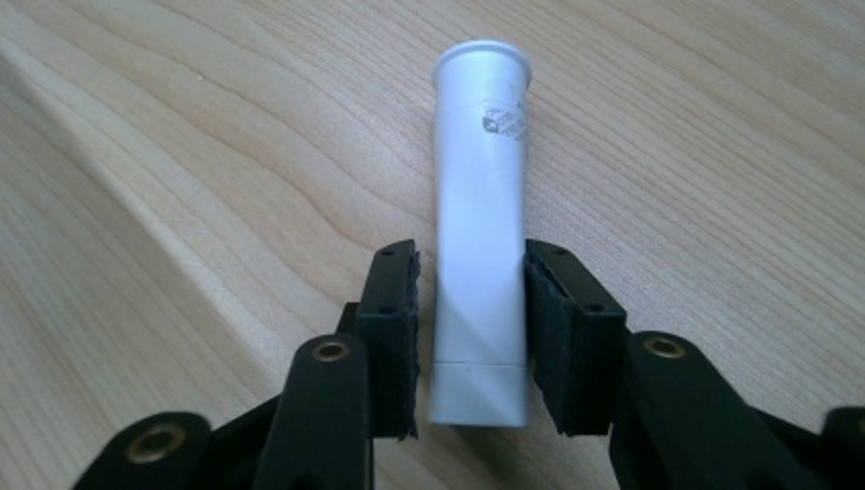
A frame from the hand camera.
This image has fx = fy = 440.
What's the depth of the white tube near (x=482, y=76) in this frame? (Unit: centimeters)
The camera is 10.5 cm from the white tube near (x=482, y=76).
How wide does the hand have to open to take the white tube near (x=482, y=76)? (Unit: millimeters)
16 mm, roughly.
